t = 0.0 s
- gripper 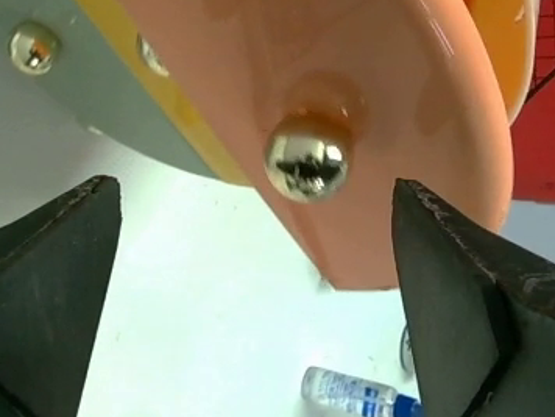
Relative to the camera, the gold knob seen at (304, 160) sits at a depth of 15.2 cm.
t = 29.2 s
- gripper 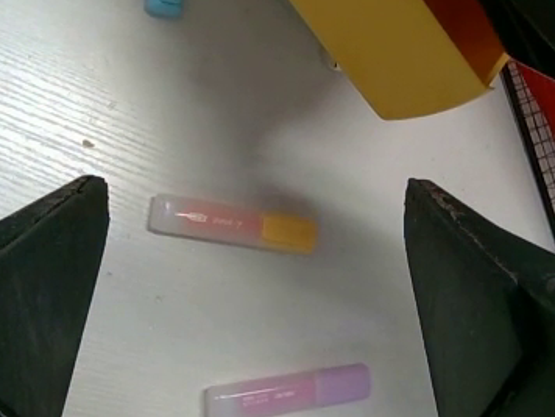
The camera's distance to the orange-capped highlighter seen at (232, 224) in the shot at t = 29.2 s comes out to 39.9 cm.
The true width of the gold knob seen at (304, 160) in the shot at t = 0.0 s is 2.1 cm.
